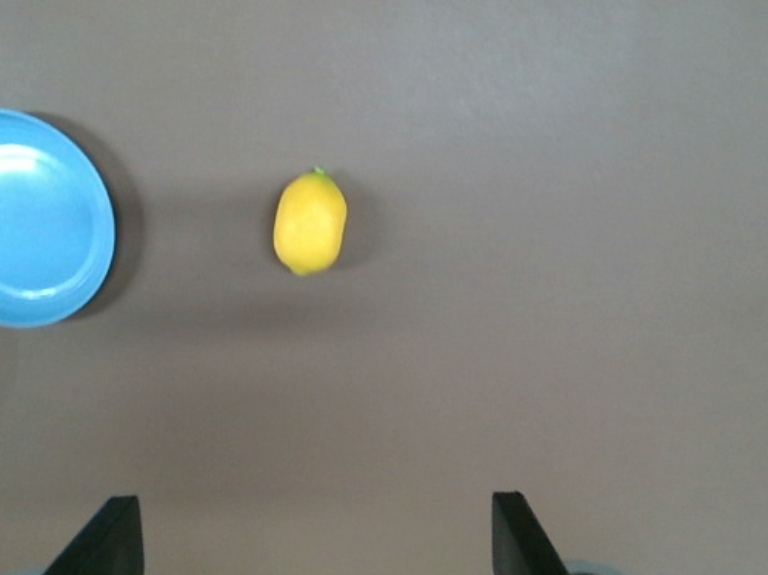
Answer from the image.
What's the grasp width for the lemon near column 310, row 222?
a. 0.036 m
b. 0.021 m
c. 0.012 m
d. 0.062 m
d
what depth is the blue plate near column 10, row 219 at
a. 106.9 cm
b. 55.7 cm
b
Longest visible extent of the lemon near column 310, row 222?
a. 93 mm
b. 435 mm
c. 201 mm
a
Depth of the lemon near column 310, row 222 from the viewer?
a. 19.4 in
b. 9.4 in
a
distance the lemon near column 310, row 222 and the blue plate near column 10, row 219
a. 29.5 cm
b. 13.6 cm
a
